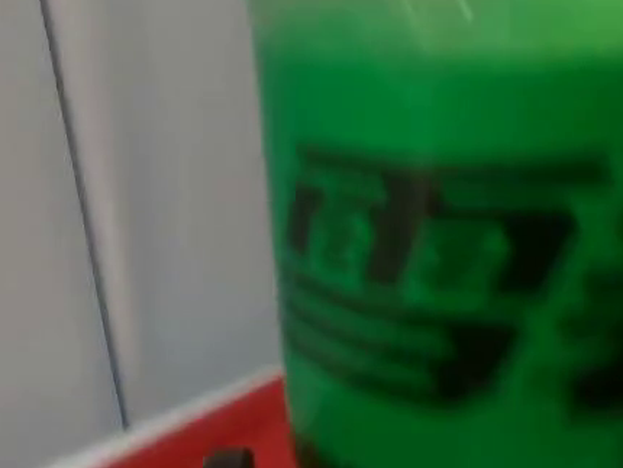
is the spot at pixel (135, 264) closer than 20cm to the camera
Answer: No
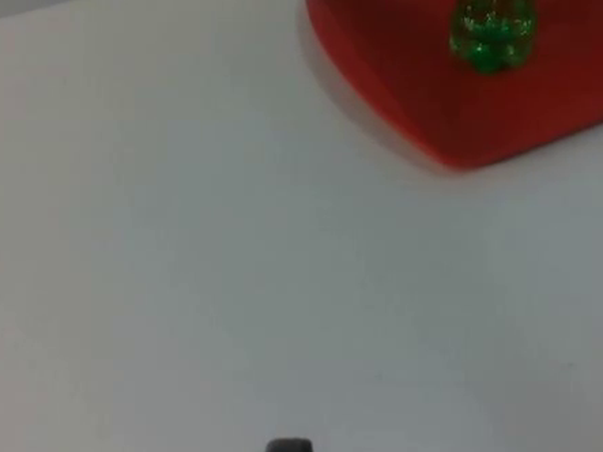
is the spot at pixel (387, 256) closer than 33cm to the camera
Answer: No
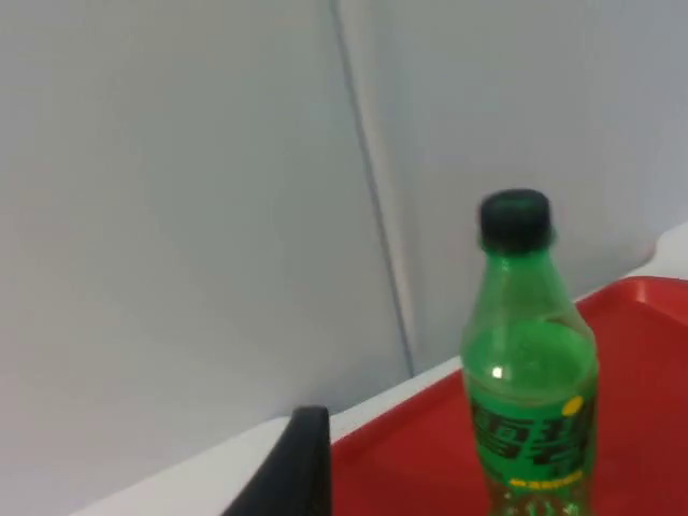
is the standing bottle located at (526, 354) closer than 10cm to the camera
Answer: No
